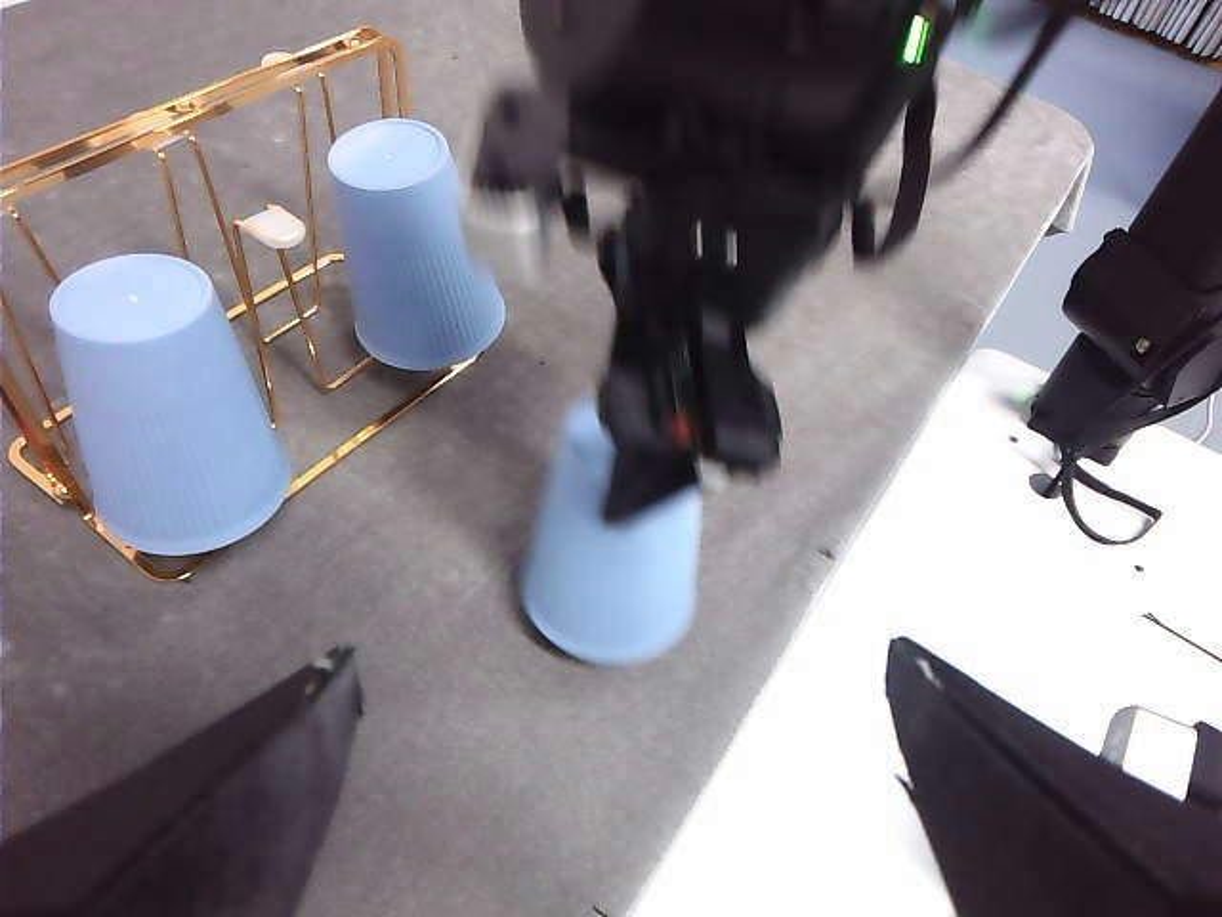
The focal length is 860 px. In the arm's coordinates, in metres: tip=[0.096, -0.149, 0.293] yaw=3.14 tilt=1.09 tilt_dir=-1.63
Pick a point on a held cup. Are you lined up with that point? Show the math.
Held cup: pixel (608, 554)
Going straight down, the gripper lands: below the picture
Offset right in the picture ≈ 0.009 m
Offset up in the picture ≈ 0.146 m
Picture right, in the arm's axes = (cos(yaw), sin(yaw)) = (cos(3.14), sin(3.14)) = (-1.000, 0.002)
Picture up, in the arm's axes = (-sin(yaw), cos(yaw)) = (-0.002, -1.000)
Move = offset right * picture right + offset up * picture up = 0.009 * (-1.000, 0.002) + 0.146 * (-0.002, -1.000) = (-0.009, -0.146) m
Target = tip + move = (0.096, -0.149) + (-0.009, -0.146) = (0.087, -0.295) m
Distance to move = sqrt((-0.009)^2 + (-0.146)^2) = 0.146 m
Lined up (within 0.02 m)? 0.146 >= 0.02, so no
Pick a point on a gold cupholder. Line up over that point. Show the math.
Gold cupholder: pixel (191, 115)
Going straight down, the gripper lands: below the picture
Offset right in the picture ≈ -0.173 m
Offset up in the picture ≈ 0.291 m
Picture right, in the arm's axes = (cos(yaw), sin(yaw)) = (cos(3.14), sin(3.14)) = (-1.000, 0.002)
Picture up, in the arm's axes = (-sin(yaw), cos(yaw)) = (-0.002, -1.000)
Move = offset right * picture right + offset up * picture up = -0.173 * (-1.000, 0.002) + 0.291 * (-0.002, -1.000) = (0.172, -0.291) m
Target = tip + move = (0.096, -0.149) + (0.172, -0.291) = (0.268, -0.440) m
Distance to move = sqrt(0.172^2 + (-0.291)^2) = 0.338 m
Already lined up (within 0.02 m)? 0.338 >= 0.02, so no
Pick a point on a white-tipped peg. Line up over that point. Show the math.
White-tipped peg: pixel (275, 224)
Going straight down, the gripper lands: below the picture
Offset right in the picture ≈ -0.139 m
Offset up in the picture ≈ 0.265 m
Picture right, in the arm's axes = (cos(yaw), sin(yaw)) = (cos(3.14), sin(3.14)) = (-1.000, 0.002)
Picture up, in the arm's axes = (-sin(yaw), cos(yaw)) = (-0.002, -1.000)
Move = offset right * picture right + offset up * picture up = -0.139 * (-1.000, 0.002) + 0.265 * (-0.002, -1.000) = (0.138, -0.265) m
Target = tip + move = (0.096, -0.149) + (0.138, -0.265) = (0.234, -0.414) m
Distance to move = sqrt(0.138^2 + (-0.265)^2) = 0.299 m
Already lined up (within 0.02 m)? 0.299 >= 0.02, so no
